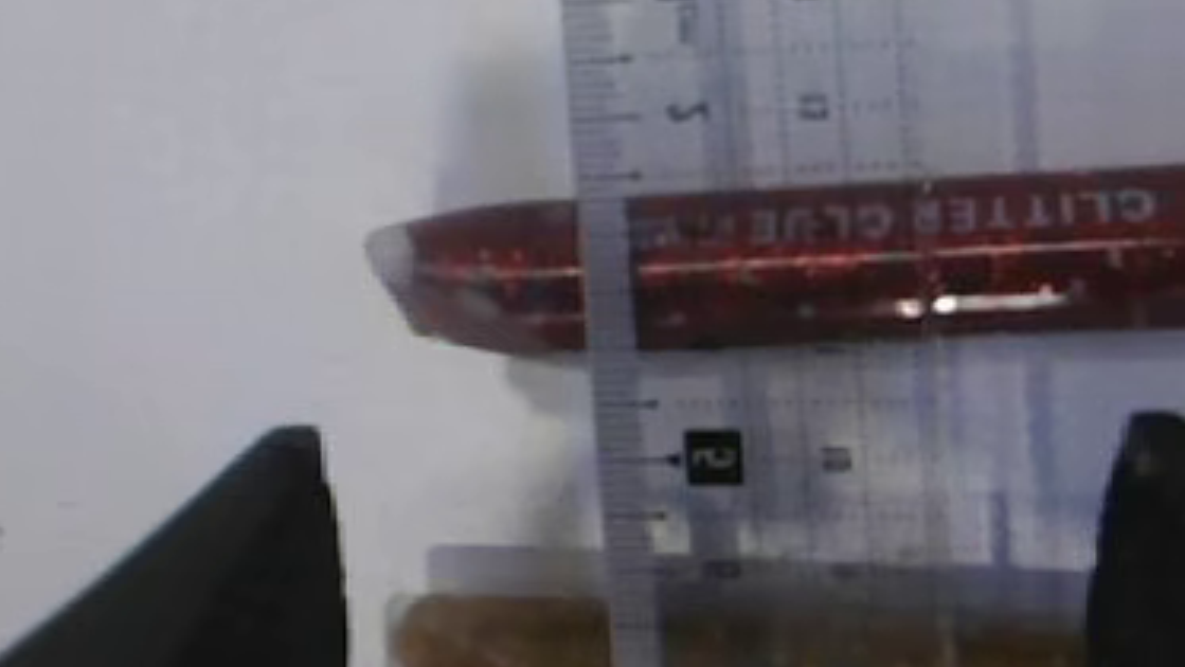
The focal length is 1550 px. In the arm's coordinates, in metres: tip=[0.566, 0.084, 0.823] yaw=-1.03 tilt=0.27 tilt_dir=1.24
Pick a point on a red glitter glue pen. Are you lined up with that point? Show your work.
Red glitter glue pen: at (1040, 246)
Where the gripper would land: (740, 382)
Offset right in the picture ≈ 0.025 m
Offset up in the picture ≈ 0.013 m
Picture right, in the arm's axes = (cos(yaw), sin(yaw)) = (cos(-1.03), sin(-1.03)) = (0.515, -0.857)
Picture up, in the arm's axes = (-sin(yaw), cos(yaw)) = (0.857, 0.515)
Move = offset right × picture right + offset up × picture up = 0.025 × (0.515, -0.857) + 0.013 × (0.857, 0.515) = (0.024, -0.015) m
New position = tip + move = (0.566, 0.084) + (0.024, -0.015) = (0.590, 0.069) m
Length of the move = √(0.024² + (-0.015)²) = 0.028 m
Lined up (within 0.02 m)? 0.028 ≥ 0.02, so no
